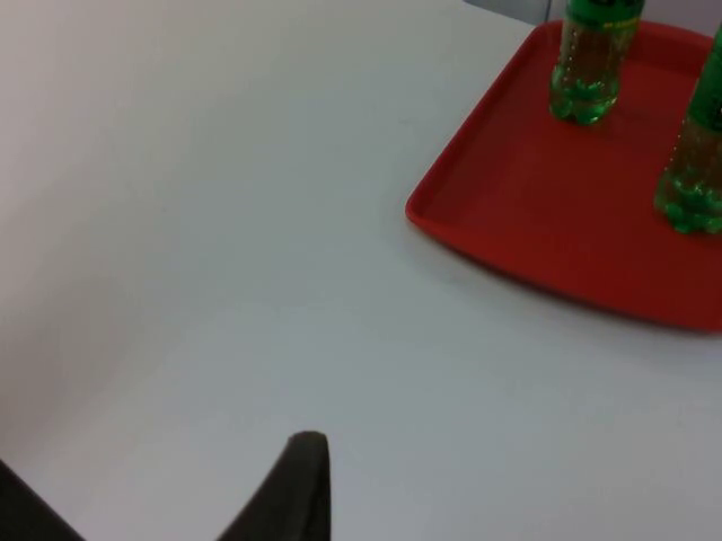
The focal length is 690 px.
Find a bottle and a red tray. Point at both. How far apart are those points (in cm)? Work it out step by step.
Bottle: pixel (600, 27), depth ≈ 56.1 cm
Red tray: pixel (537, 196), depth ≈ 57.3 cm
Offset across the image ≈ 14.3 cm
Depth offset = 57.3 − 56.1 = 1.2 cm
Distance = √(offset across the image² + depth offset²) = √(14.3² + 1.2²) = 14.4 cm
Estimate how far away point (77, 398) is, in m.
0.456
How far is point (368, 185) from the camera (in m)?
0.591
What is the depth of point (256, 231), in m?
0.556
